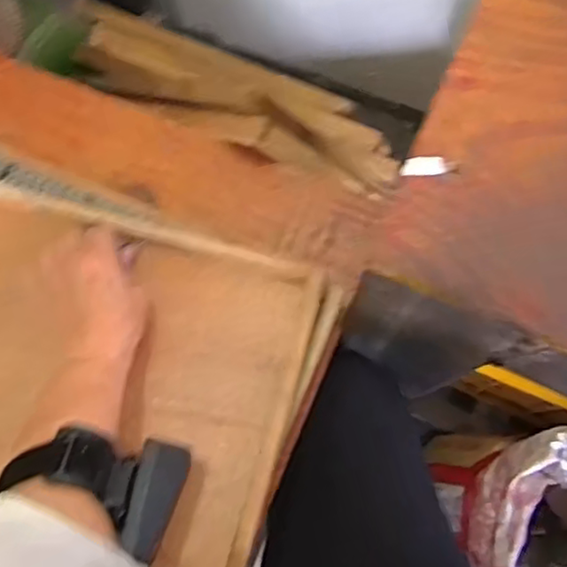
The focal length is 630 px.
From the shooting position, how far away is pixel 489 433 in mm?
845

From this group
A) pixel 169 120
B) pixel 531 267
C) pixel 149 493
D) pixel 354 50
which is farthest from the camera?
pixel 354 50

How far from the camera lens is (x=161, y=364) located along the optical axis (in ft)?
1.619

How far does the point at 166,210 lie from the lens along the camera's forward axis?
1.980ft

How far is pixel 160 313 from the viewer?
0.496 m

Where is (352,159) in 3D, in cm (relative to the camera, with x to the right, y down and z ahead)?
(7.8, -14.2, 70.3)

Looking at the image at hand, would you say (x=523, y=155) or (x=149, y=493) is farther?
(x=149, y=493)

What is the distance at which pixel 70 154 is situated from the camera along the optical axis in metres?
0.601

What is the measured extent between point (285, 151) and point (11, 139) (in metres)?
0.261

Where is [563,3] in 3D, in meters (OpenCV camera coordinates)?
(0.173, -0.174, 0.369)

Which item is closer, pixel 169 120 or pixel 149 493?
pixel 149 493

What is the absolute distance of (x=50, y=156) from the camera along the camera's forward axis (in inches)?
23.54

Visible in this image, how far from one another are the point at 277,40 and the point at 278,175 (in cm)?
47.4

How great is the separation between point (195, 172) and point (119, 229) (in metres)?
0.139

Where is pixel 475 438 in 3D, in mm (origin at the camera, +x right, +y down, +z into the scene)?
(250, 196, 852)

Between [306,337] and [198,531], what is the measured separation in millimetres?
150

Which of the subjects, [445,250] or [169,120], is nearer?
[445,250]

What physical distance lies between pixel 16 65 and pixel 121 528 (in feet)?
1.560

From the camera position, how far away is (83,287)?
17.14 inches

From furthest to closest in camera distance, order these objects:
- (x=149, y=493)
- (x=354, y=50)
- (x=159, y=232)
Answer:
(x=354, y=50) > (x=159, y=232) > (x=149, y=493)

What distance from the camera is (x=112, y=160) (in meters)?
0.608

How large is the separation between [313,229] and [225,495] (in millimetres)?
233

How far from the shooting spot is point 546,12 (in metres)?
0.367
